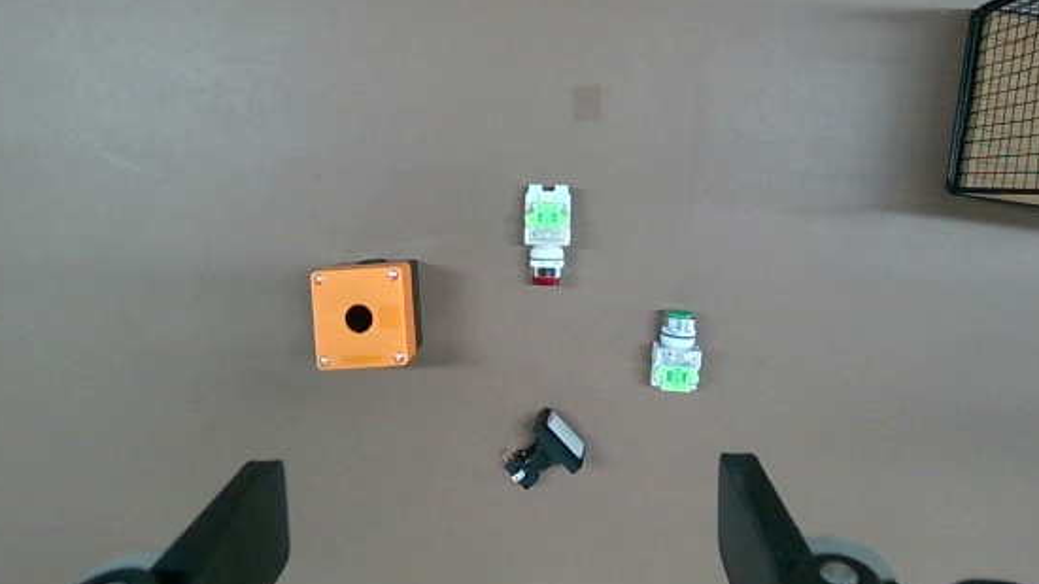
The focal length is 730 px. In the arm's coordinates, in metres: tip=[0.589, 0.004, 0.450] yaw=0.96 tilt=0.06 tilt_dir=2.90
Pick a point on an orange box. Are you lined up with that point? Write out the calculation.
Orange box: pixel (365, 303)
Spot straight below the gripper: (554, 257)
Offset right in the image ≈ -0.145 m
Offset up in the image ≈ -0.028 m
Image right, in the arm's axes = (cos(yaw), sin(yaw)) = (cos(0.96), sin(0.96)) = (0.574, 0.819)
Image up, in the arm's axes = (-sin(yaw), cos(yaw)) = (-0.819, 0.574)
Move = offset right × image right + offset up × image up = -0.145 × (0.574, 0.819) + (-0.028) × (-0.819, 0.574) = (-0.060, -0.135) m
New position = tip + move = (0.589, 0.004) + (-0.060, -0.135) = (0.529, -0.131) m
Length of the move = √((-0.060)² + (-0.135)²) = 0.148 m
Lined up (within 0.02 m)? 0.148 ≥ 0.02, so no
